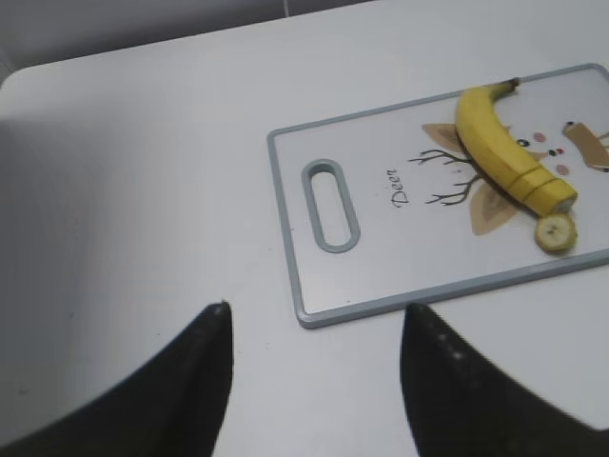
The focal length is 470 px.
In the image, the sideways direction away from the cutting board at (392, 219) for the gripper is left.
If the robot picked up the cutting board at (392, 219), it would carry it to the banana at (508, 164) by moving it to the right in the frame.
